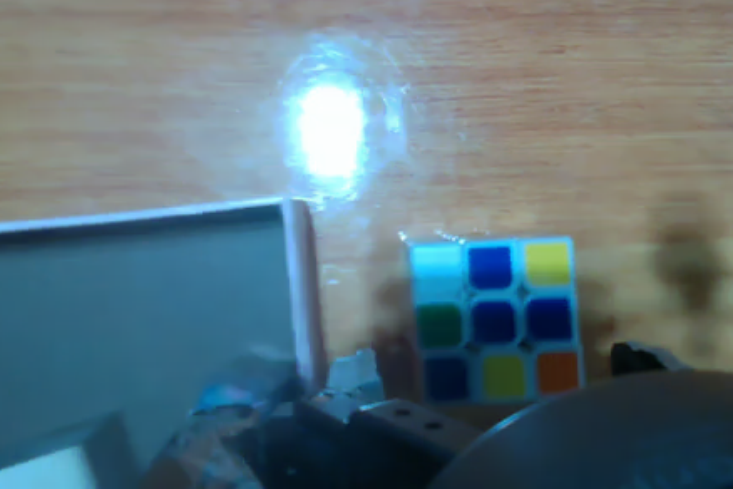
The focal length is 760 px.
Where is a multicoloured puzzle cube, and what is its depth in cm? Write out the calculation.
Location: (496, 285)
Edge pixels: (490, 241), (504, 403)
Span in pixels = sqrt((504 - 490)^2 + (403 - 241)^2) = 163 px
True span: about 5.5 cm
Distance from the camera = focal length * true span / span in pixels = 760 * 5.5 / 163 = 25.6 cm
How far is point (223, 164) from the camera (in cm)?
31.1
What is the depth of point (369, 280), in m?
0.312
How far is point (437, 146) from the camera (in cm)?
31.2
